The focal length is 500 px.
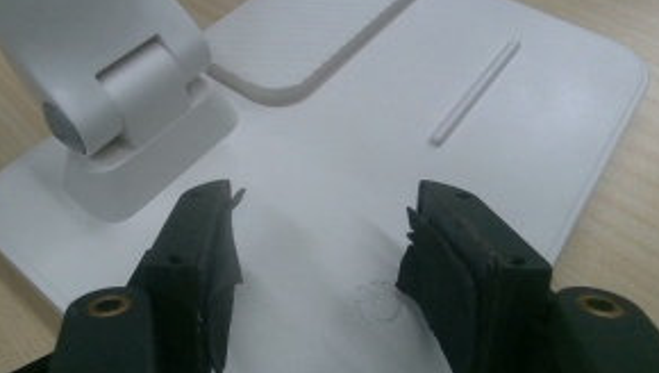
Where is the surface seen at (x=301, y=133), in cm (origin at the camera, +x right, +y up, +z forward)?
(-0.8, 1.5, 13.6)

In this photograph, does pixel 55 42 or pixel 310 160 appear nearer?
pixel 55 42

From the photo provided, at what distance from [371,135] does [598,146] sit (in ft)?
0.205

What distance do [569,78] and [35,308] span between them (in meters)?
0.166

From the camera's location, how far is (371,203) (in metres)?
0.124

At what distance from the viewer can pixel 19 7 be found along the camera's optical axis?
0.088 meters

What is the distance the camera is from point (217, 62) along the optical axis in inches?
5.76

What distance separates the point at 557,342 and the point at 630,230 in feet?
0.303

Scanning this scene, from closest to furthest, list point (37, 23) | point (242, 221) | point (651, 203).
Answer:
point (37, 23) → point (242, 221) → point (651, 203)

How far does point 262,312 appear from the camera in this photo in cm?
10.4

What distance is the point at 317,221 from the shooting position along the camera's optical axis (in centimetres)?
11.9

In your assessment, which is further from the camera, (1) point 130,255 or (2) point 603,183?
(2) point 603,183

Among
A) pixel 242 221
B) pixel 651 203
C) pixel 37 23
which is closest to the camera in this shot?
pixel 37 23

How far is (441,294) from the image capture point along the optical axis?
0.083 m

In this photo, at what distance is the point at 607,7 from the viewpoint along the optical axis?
20.9cm

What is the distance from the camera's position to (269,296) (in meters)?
0.107

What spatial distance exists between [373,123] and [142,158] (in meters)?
0.064

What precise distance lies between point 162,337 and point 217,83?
94 millimetres

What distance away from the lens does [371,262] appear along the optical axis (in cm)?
11.4

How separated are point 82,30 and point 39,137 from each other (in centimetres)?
7.2

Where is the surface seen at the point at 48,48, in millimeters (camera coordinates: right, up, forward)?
(-56, 28, 93)

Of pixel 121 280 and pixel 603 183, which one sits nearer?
pixel 121 280

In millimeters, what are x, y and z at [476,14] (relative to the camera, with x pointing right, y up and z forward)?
(50, 59, 175)
